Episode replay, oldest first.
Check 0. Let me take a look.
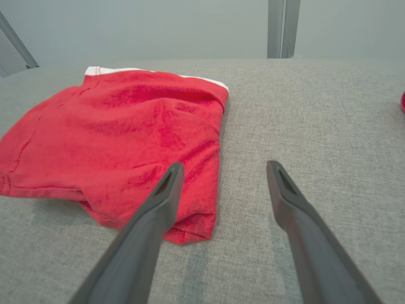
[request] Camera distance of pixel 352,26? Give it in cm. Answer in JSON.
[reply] {"value_cm": 45.8}
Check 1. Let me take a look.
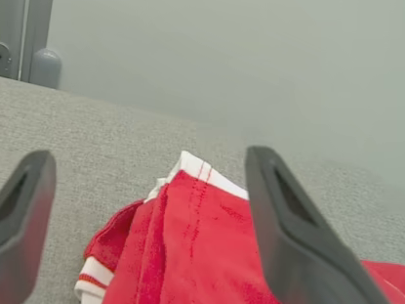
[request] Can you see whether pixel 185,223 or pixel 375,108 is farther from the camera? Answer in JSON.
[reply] {"value": "pixel 375,108"}
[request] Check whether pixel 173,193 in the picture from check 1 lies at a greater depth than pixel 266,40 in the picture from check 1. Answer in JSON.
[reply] {"value": false}
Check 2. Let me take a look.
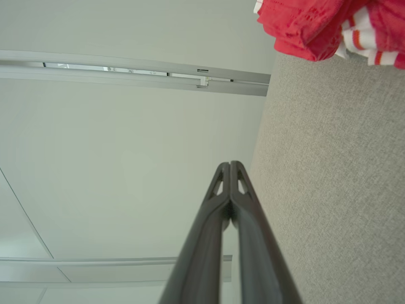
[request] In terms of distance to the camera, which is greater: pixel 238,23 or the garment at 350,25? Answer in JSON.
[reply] {"value": "pixel 238,23"}
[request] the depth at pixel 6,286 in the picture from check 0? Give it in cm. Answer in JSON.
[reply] {"value_cm": 14.0}
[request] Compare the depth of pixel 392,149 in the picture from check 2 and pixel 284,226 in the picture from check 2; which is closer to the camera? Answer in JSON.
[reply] {"value": "pixel 392,149 in the picture from check 2"}
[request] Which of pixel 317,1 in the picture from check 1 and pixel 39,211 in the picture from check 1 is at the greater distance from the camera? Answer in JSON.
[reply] {"value": "pixel 317,1 in the picture from check 1"}
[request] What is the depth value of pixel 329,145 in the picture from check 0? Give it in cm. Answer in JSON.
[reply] {"value_cm": 16.3}
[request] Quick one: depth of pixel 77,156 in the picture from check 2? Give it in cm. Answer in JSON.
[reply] {"value_cm": 82.2}
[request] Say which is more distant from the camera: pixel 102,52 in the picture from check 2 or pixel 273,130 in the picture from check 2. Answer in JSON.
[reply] {"value": "pixel 102,52 in the picture from check 2"}
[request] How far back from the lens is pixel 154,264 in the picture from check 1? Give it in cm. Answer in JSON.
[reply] {"value_cm": 18.5}
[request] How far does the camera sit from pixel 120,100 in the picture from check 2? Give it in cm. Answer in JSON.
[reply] {"value_cm": 70.7}
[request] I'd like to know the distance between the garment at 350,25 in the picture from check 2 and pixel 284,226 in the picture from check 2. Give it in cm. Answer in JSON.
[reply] {"value_cm": 23.3}
